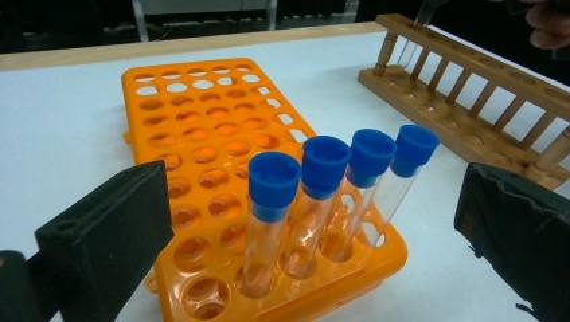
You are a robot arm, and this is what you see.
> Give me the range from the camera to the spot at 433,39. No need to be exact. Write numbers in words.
Thirty centimetres.
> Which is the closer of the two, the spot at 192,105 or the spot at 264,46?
The spot at 192,105.
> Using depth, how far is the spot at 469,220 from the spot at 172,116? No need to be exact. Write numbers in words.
Twenty centimetres.
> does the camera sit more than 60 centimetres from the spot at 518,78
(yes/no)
No.
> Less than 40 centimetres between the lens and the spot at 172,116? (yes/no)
Yes.
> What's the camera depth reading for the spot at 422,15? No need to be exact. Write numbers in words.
Thirty-two centimetres.
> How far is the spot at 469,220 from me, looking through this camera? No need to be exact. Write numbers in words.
Eight centimetres.
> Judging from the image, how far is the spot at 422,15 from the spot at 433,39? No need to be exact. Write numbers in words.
Four centimetres.
